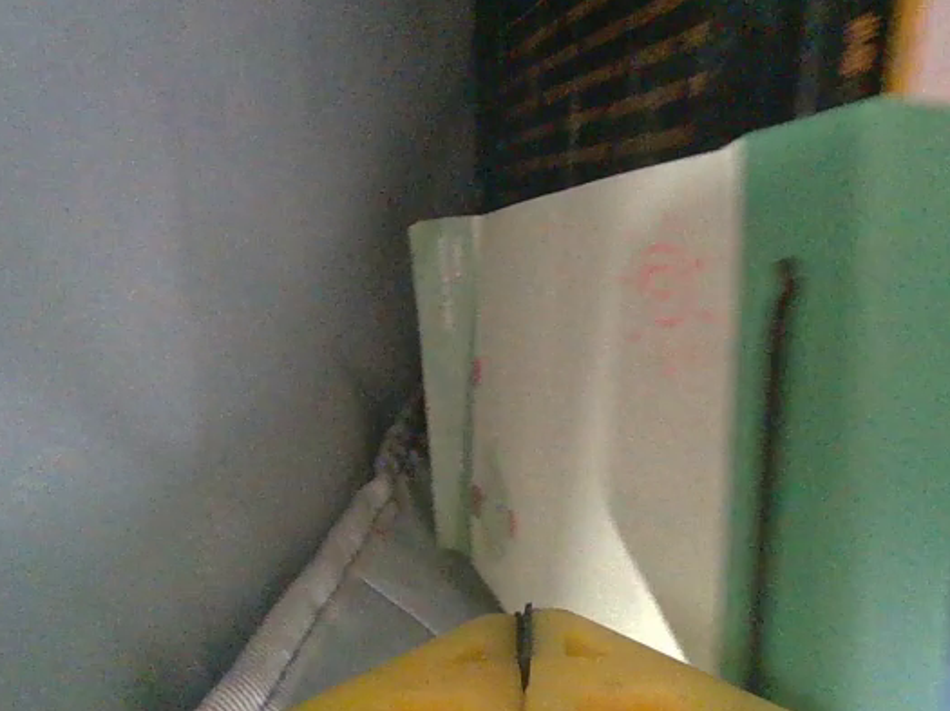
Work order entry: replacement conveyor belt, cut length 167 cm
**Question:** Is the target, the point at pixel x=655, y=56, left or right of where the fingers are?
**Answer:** right

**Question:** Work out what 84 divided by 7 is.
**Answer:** It is 12.

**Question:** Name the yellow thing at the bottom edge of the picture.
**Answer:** It looks like the closed tips of the gripper's own yellow fingers.

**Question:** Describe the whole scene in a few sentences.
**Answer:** A close-up view shows a pale panel with faint red markings beside a green surface with a dark vertical line. Behind them is a dark area with gold-brown stripes, and a plain grey surface fills the left side. A light fabric-like edging runs diagonally near the bottom.

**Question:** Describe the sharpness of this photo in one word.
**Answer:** Blurry

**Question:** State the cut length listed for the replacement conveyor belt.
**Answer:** The listed cut length is 167 cm.

